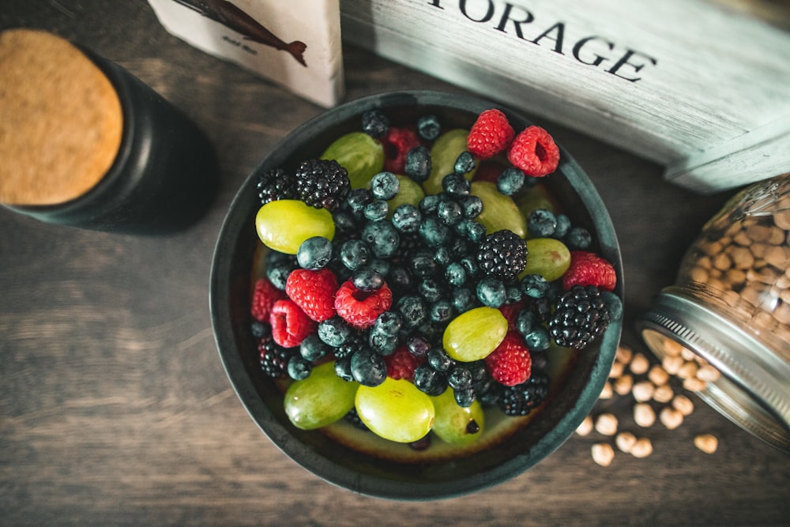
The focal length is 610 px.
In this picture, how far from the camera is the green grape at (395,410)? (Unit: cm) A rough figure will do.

23 cm.

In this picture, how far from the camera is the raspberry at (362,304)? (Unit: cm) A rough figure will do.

22 cm.

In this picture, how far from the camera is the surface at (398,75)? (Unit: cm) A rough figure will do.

30 cm.

